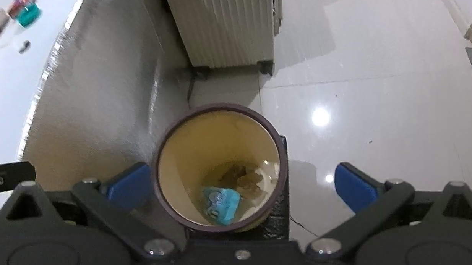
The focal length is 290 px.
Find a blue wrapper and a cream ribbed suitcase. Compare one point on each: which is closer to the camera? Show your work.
Blue wrapper: pixel (221, 201), depth ≈ 64.5 cm
Cream ribbed suitcase: pixel (224, 9), depth ≈ 91.2 cm
Compare the depths: 64.5 < 91.2
Closer: blue wrapper
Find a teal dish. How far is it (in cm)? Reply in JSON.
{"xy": [28, 16], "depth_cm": 40.9}
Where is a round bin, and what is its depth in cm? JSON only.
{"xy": [170, 147], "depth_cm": 54.9}
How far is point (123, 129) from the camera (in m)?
0.555
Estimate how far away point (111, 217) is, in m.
0.065
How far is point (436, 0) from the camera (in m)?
1.363
